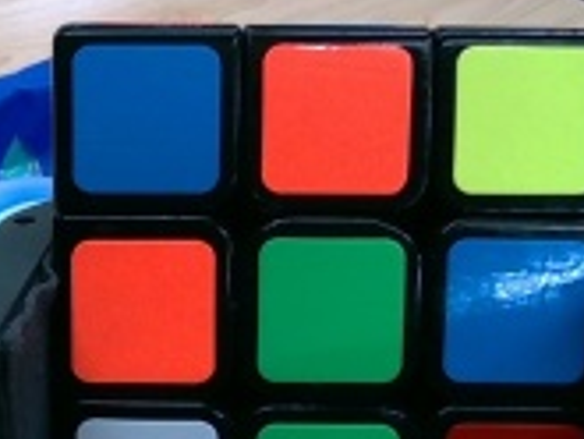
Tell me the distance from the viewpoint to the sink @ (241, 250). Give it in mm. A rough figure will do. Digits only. Not in the image
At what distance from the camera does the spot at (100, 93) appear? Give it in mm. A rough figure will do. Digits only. 84
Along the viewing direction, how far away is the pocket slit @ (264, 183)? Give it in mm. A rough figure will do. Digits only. No pocket slit in view
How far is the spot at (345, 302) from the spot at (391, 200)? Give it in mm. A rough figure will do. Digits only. 13
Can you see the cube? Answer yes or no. Yes
